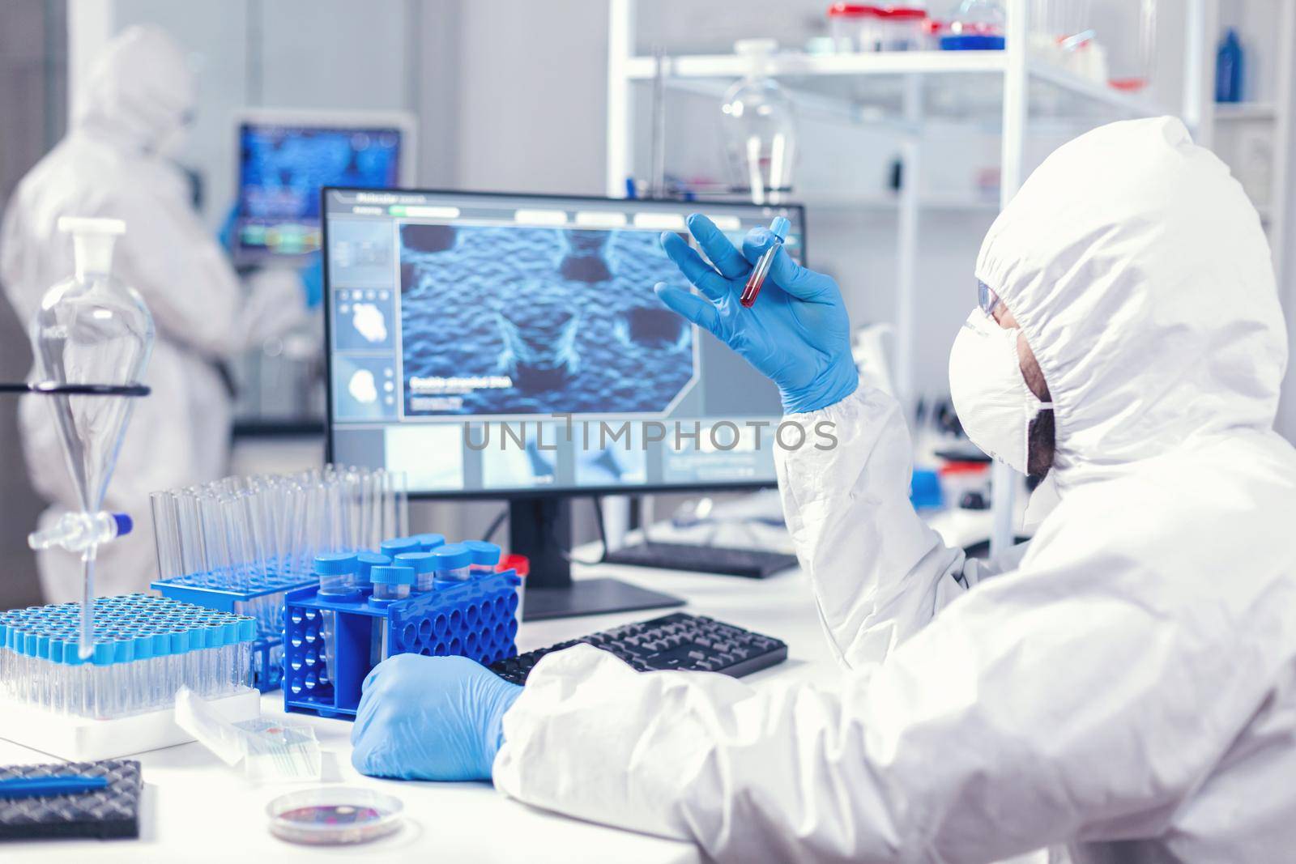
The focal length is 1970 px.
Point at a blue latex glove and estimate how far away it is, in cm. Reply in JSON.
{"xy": [774, 320], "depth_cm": 173.5}
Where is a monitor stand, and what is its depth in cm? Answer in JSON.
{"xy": [555, 569], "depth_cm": 209.7}
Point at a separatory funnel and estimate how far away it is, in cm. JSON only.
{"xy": [90, 388], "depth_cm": 143.9}
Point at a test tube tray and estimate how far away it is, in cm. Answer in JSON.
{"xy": [407, 632], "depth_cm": 159.6}
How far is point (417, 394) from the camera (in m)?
1.955
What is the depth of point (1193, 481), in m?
1.424
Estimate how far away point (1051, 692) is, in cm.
134.5
